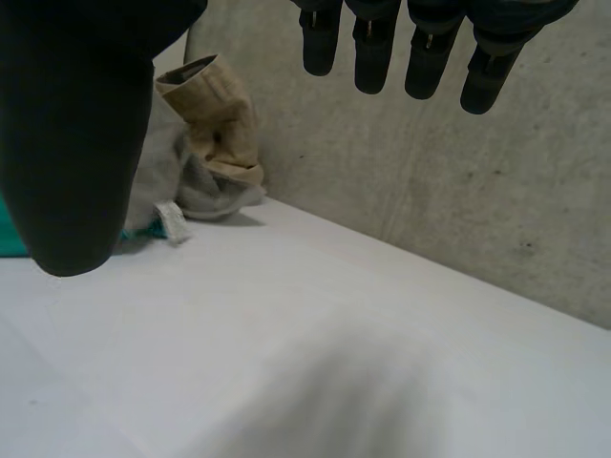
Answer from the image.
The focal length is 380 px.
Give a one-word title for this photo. Gripper
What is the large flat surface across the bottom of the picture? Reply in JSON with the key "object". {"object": "white tabletop"}
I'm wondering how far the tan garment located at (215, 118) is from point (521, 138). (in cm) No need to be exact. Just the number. 46
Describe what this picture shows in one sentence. Black robotic fingers reach into view above a white surface, with tan, grey and green fabric items piled at the left against a grey concrete-like wall.
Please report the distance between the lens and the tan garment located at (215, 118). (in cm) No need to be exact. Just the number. 58
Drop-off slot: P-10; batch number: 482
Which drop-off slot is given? Slot P-10
